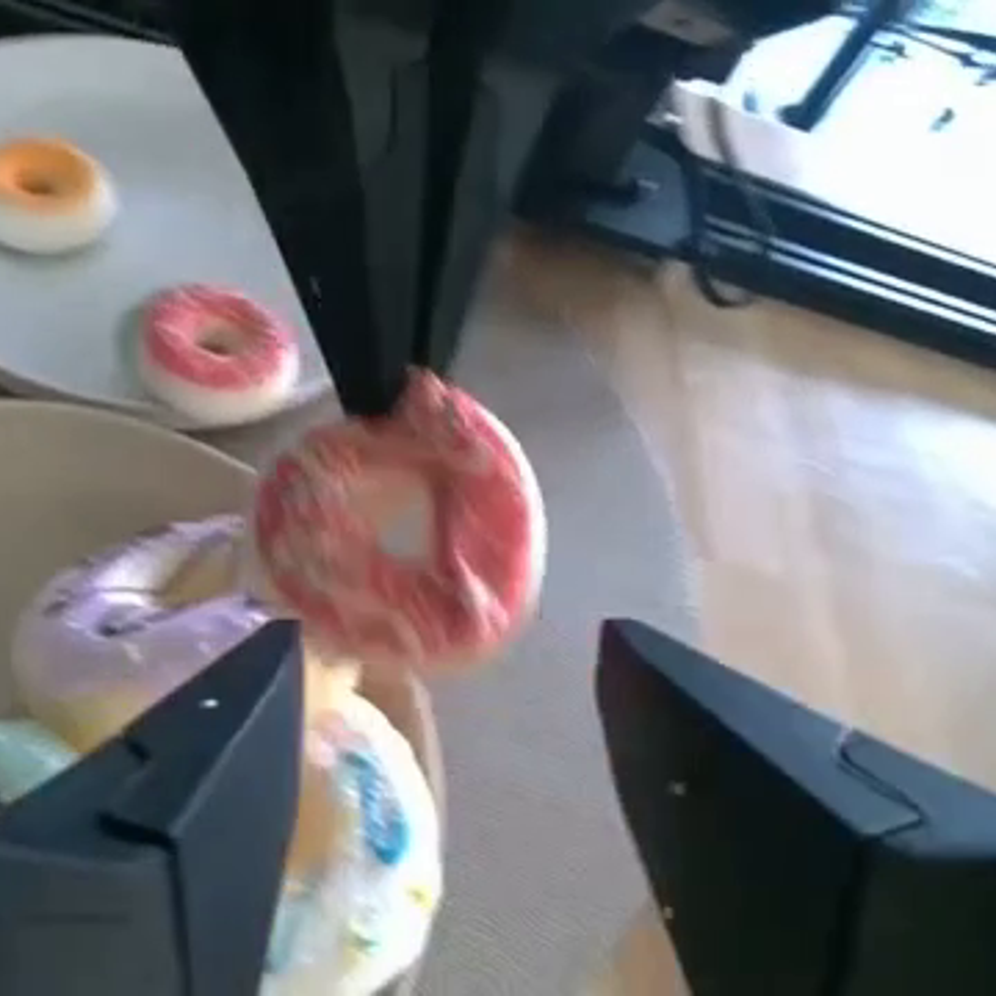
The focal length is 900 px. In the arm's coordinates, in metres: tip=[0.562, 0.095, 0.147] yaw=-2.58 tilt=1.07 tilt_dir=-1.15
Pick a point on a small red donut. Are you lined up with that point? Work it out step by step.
Small red donut: at (416, 607)
Going straight down, the gripper lands at: (318, 886)
Offset right in the image ≈ 0.000 m
Offset up in the image ≈ 0.020 m
Image right, in the arm's axes = (cos(yaw), sin(yaw)) = (cos(-2.58), sin(-2.58)) = (-0.846, -0.533)
Image up, in the arm's axes = (-sin(yaw), cos(yaw)) = (0.533, -0.846)
Move = offset right · image right + offset up · image up = 0.000 · (-0.846, -0.533) + 0.020 · (0.533, -0.846) = (0.011, -0.017) m
New position = tip + move = (0.562, 0.095) + (0.011, -0.017) = (0.573, 0.078) m
Length of the move = √(0.011² + (-0.017)²) = 0.02025 m
Lined up (within 0.02 m)? 0.02025 ≥ 0.02, so no
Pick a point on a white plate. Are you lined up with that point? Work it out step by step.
White plate: at (29, 316)
Going straight down, the gripper lands at: (318, 886)
Offset right in the image ≈ -0.102 m
Offset up in the image ≈ 0.181 m
Image right, in the arm's axes = (cos(yaw), sin(yaw)) = (cos(-2.58), sin(-2.58)) = (-0.846, -0.533)
Image up, in the arm's axes = (-sin(yaw), cos(yaw)) = (0.533, -0.846)
Move = offset right · image right + offset up · image up = -0.102 · (-0.846, -0.533) + 0.181 · (0.533, -0.846) = (0.183, -0.099) m
New position = tip + move = (0.562, 0.095) + (0.183, -0.099) = (0.745, -0.004) m
Length of the move = √(0.183² + (-0.099)²) = 0.208 m
Lined up (within 0.02 m)? 0.208 ≥ 0.02, so no
